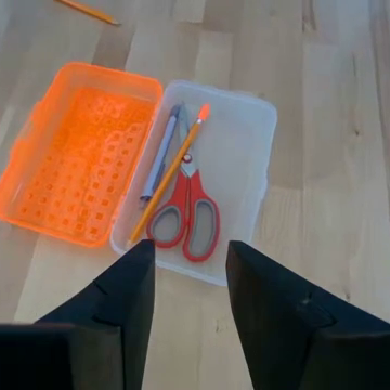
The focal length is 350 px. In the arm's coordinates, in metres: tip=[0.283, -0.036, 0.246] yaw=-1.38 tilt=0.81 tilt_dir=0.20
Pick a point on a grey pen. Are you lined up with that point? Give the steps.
Grey pen: at (163, 152)
Spot straight below the gripper: (172, 336)
Error right in the picture ≈ -0.010 m
Error up in the picture ≈ 0.197 m
Picture right, in the arm's axes = (cos(yaw), sin(yaw)) = (cos(-1.38), sin(-1.38)) = (0.190, -0.982)
Picture up, in the arm's axes = (-sin(yaw), cos(yaw)) = (0.982, 0.190)
Move = error right · picture right + error up · picture up = -0.010 · (0.190, -0.982) + 0.197 · (0.982, 0.190) = (0.192, 0.047) m
Goal = tip + move = (0.283, -0.036) + (0.192, 0.047) = (0.475, 0.011) m
Distance to move = √(0.192² + 0.047²) = 0.198 m
Lined up (within 0.02 m)? 0.198 ≥ 0.02, so no
